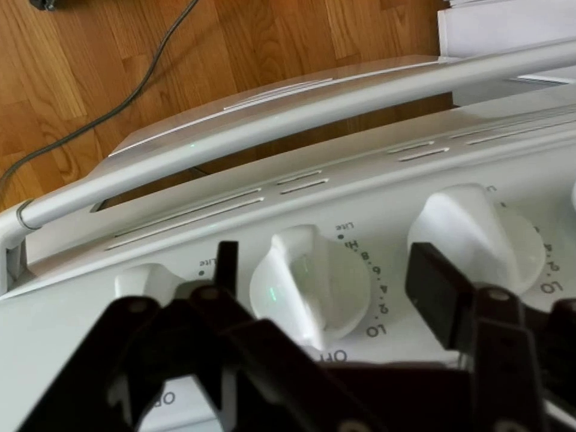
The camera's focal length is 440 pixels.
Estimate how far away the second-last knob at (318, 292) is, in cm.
17.6
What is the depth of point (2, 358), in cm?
20.8
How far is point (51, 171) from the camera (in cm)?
106.9
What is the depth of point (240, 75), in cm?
100.2
